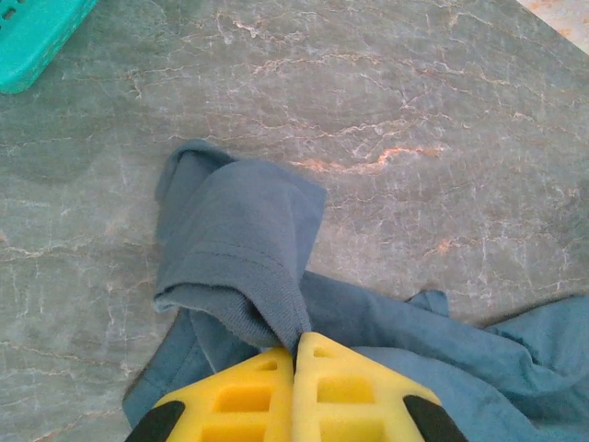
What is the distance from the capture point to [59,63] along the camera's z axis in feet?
0.805

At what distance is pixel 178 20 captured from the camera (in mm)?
281

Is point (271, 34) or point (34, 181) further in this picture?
point (271, 34)

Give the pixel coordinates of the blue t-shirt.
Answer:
[244, 250]

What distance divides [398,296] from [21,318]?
11.67 inches

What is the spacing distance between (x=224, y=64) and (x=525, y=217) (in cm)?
38.2

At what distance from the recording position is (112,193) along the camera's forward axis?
0.827ft

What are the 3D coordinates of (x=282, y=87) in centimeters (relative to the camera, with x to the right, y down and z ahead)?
(-0.7, -11.7, 31.2)

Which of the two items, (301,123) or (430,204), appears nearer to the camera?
(301,123)

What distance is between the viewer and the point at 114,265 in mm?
249

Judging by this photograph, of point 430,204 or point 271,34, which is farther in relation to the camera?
point 430,204

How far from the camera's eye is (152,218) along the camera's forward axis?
10.28 inches

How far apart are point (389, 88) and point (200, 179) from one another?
0.218m

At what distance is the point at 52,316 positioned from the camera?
0.760ft

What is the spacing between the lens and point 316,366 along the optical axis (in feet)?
0.238

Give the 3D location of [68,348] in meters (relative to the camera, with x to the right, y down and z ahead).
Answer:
(-0.144, 0.083, 0.234)

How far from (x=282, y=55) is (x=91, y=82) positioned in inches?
6.06

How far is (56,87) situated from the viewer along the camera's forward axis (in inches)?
9.59
